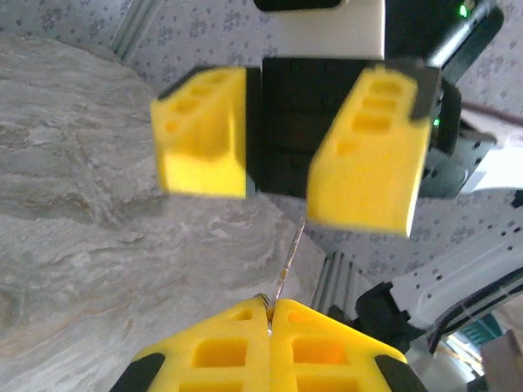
How long would a straight line from the spot at pixel (357, 129) to the spot at pixel (84, 18) be (mm)?
794 millimetres
How long would a straight line from the spot at pixel (69, 245) to the spot at pixel (157, 140) be (mm)?
332 millimetres
How long would a straight line from the spot at pixel (184, 292) to the spot at pixel (287, 58) be (mm)?
354 millimetres
Camera-to-spot at pixel (84, 18) range (mm)?
690 millimetres
Compared to the spot at pixel (157, 140), how much farther from the lens is the spot at pixel (184, 292) (mm)?
328 millimetres
Let me know the depth of the spot at pixel (357, 129). Use mm.
97 millimetres
Depth comparison between the spot at pixel (287, 58) and the spot at pixel (133, 307): which is farther?
The spot at pixel (133, 307)
Guess how far the spot at pixel (69, 245) is from the lens. Use mm.
372 millimetres
